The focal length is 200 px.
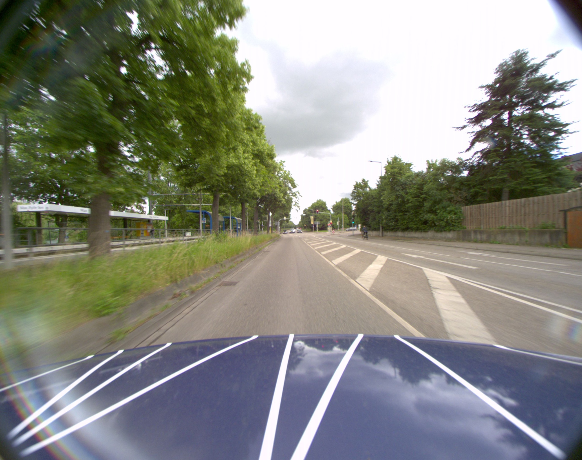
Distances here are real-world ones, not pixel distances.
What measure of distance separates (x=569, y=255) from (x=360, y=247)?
35.0ft

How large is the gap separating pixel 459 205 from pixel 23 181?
3478cm

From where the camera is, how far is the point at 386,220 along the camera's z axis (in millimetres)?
27201

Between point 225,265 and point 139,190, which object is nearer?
point 139,190

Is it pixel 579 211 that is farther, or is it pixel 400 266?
pixel 579 211

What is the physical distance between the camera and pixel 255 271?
27.9 feet

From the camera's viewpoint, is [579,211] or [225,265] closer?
[225,265]

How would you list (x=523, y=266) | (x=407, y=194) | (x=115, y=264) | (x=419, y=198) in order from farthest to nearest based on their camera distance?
(x=407, y=194) > (x=419, y=198) > (x=523, y=266) > (x=115, y=264)

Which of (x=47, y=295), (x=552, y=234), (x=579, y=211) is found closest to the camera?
(x=47, y=295)

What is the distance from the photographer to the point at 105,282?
3796 mm

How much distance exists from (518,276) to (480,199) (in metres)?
12.1

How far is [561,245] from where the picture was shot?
405 inches

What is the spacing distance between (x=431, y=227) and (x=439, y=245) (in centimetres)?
579

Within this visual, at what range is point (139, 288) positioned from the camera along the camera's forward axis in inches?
155

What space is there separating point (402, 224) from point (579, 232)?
14108 millimetres

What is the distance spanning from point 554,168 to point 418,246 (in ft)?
28.7

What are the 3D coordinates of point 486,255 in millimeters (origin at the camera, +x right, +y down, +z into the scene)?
(10113, 1225, 10633)

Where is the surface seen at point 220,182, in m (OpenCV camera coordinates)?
(-3.57, -2.46, 10.19)

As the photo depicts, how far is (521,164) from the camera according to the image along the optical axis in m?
13.2

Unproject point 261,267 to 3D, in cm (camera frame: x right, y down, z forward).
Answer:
(-143, 164, 942)

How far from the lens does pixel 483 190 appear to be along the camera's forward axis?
15.2 m

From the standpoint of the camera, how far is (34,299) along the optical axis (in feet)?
10.3

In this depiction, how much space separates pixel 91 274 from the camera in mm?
4458
